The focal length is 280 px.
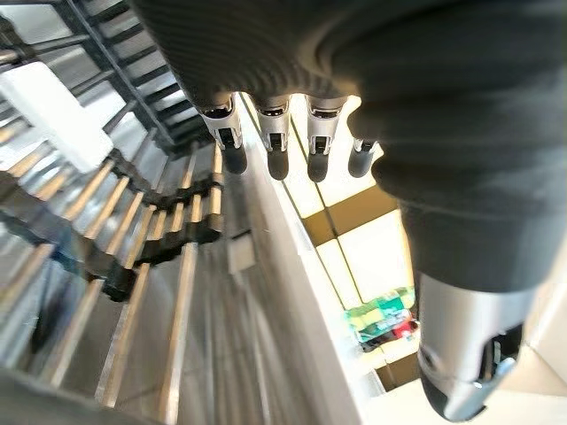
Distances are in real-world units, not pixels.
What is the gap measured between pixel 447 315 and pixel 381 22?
0.07 meters

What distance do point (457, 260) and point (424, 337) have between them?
0.113 ft

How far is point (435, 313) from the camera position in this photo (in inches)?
3.07

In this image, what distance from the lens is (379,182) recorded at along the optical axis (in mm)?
74

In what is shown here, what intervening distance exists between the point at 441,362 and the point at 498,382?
1.8 cm

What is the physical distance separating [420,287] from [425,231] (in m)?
0.02

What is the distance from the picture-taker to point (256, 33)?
0.212 ft

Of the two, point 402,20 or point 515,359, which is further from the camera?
point 515,359

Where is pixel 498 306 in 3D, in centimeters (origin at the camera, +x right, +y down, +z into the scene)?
(5.0, 1.9, 6.7)

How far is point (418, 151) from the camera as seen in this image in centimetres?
6.0

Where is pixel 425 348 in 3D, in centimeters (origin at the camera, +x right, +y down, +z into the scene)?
(4.3, 3.8, 8.9)

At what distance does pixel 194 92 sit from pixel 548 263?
0.11 m

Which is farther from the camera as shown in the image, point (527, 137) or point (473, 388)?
point (473, 388)

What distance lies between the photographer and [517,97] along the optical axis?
4.7cm

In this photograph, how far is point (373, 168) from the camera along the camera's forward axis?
0.08 meters

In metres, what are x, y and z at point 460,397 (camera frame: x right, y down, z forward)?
(0.055, 0.054, 0.089)

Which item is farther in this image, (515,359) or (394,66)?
(515,359)

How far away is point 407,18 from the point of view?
1.89 inches

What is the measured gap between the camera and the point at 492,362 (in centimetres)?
7.6

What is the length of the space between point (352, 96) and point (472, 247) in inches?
1.84

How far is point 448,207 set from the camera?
0.198ft
